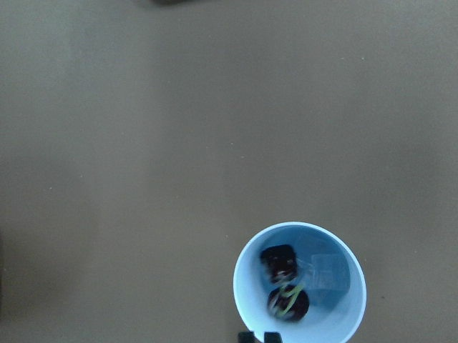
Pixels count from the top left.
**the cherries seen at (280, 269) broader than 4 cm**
Nope.

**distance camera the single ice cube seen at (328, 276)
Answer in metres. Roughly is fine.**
That's 0.24 m.

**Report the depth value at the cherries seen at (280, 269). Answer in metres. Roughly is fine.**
The cherries seen at (280, 269) sits about 0.24 m away.

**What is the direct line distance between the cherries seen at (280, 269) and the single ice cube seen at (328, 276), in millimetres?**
Somewhere around 35 mm.

